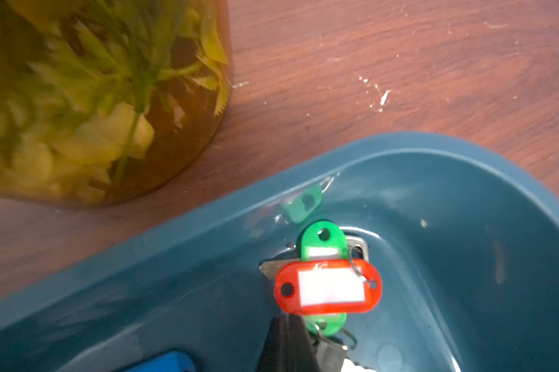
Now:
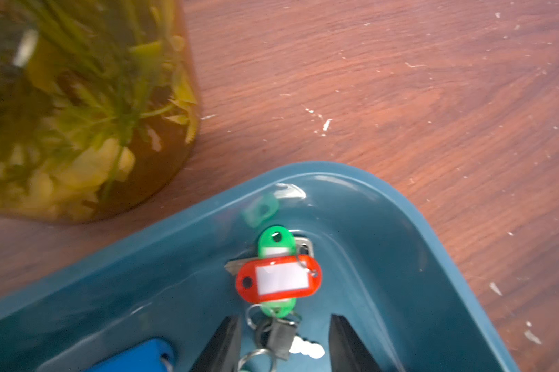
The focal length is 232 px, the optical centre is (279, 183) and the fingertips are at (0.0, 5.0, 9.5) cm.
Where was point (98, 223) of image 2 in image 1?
[111, 208]
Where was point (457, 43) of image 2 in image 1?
out of view
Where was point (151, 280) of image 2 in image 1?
[172, 282]
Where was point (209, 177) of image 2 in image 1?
[240, 157]
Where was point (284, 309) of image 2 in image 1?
[331, 325]
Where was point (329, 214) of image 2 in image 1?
[392, 209]
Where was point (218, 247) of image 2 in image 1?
[252, 244]
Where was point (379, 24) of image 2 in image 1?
out of view
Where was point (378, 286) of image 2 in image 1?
[452, 304]
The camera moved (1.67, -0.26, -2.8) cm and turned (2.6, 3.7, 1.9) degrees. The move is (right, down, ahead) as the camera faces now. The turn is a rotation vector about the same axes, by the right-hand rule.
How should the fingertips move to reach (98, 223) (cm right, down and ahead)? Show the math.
In image 1: (111, 208)
Lens distortion: small
With the camera's turn undone = (111, 208) rotated by (-2.6, -3.7, -1.9) degrees = (87, 226)
Disparity in x = 87 - 98 = -11 px
Pixels from centre = 87 - 279 = -192 px
Depth = (focal length * move right - pixels from centre * move ahead) / disparity = (232 * 1.67 - (-192) * (-2.8)) / (-11) = (387.44 - 537.6) / (-11) = -150.16 / (-11) = 13.7 cm
Right of the camera ≈ -10.7 cm
Down from the camera ≈ 2.1 cm
Offset = (right, down, depth) - fingertips = (-10.7, 2.1, 13.7) - (0.0, 5.0, 9.5) = (-10.7, -2.9, 4.2) cm
Between the fingers? no
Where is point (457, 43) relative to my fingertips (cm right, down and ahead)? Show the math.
In image 1: out of view, so can't triangulate
Estimated depth ≈ 21.2 cm
Right of the camera ≈ 16.3 cm
Down from the camera ≈ -12.1 cm
Offset = (right, down, depth) - fingertips = (16.3, -12.1, 21.2) - (0.0, 5.0, 9.5) = (16.3, -17.1, 11.7) cm
Between the fingers? no
